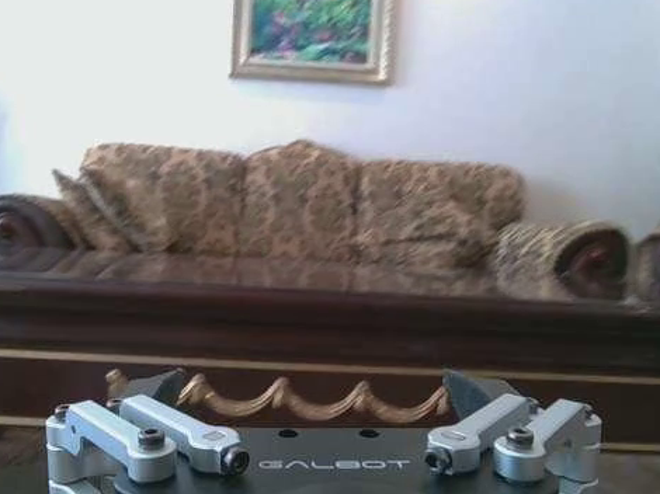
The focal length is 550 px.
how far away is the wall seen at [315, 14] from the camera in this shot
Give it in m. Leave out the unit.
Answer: 2.70
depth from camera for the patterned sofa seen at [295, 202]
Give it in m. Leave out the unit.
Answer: 2.42
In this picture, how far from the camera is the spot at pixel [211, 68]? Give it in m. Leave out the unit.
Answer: 2.67
